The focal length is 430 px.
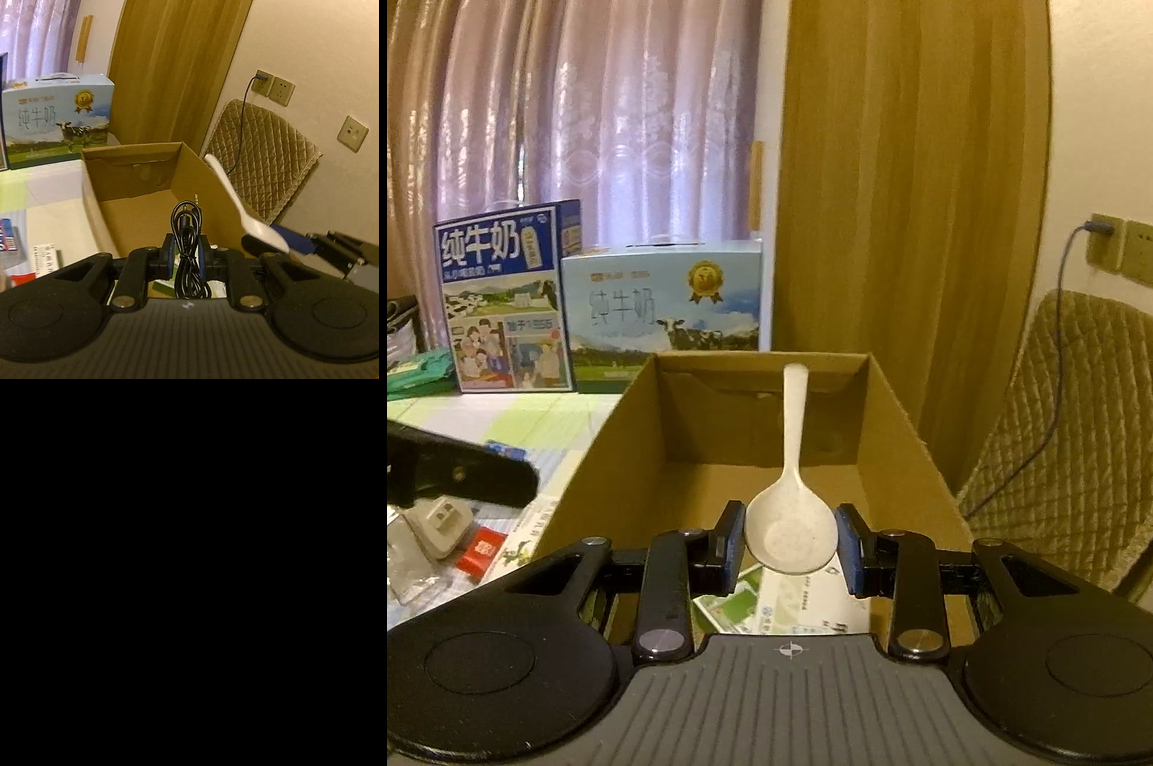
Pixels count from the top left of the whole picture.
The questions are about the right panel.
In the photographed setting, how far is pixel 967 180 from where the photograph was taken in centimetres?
65.3

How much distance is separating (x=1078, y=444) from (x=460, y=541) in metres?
0.782

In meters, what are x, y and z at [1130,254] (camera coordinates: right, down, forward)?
(0.535, -0.205, 0.478)

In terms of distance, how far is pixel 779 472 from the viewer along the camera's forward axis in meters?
0.456

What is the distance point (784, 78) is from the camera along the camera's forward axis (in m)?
0.571

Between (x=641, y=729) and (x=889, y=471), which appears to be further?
(x=889, y=471)

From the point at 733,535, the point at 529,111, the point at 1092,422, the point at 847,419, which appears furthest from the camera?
the point at 529,111

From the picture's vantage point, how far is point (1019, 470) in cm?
66.0

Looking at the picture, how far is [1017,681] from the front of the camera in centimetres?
4.1

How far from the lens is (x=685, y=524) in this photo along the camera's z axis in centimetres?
38.1

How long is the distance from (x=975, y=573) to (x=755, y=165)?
40.93 inches

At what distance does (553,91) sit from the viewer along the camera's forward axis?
1.158m

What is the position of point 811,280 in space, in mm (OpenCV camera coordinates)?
(67, -168, 707)

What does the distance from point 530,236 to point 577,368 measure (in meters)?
0.202

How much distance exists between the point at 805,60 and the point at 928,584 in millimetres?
732

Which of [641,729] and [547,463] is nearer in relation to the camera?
[641,729]

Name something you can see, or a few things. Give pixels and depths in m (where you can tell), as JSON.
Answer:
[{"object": "clear bag", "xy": [401, 562]}, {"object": "box", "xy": [613, 460], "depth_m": 0.299}, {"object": "white plastic spoon", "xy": [794, 519], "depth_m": 0.143}]

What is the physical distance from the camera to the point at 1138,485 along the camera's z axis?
0.399 m
